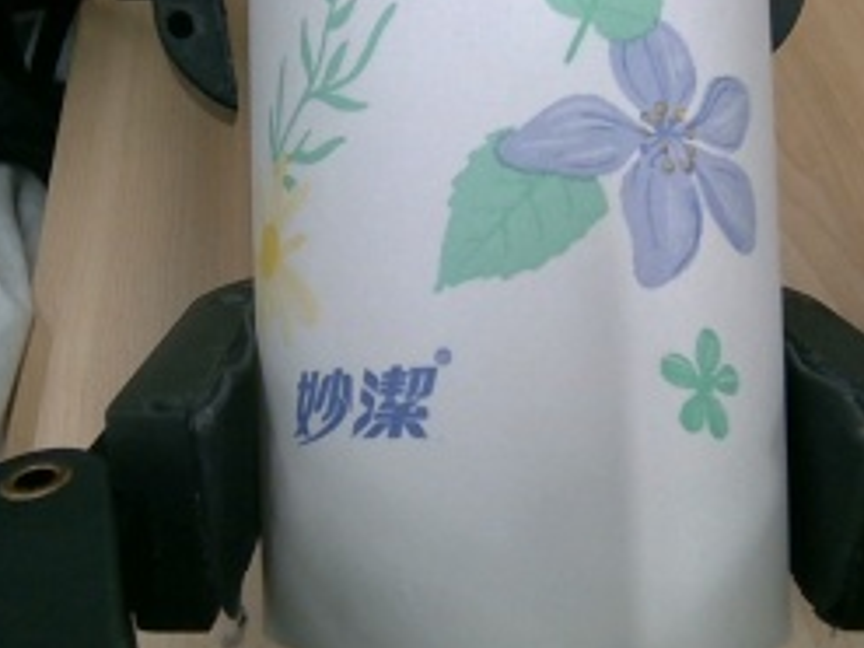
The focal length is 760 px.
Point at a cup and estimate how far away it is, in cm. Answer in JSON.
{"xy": [519, 306], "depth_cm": 6.7}
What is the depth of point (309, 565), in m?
0.075
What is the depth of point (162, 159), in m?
0.280
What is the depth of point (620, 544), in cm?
6.7
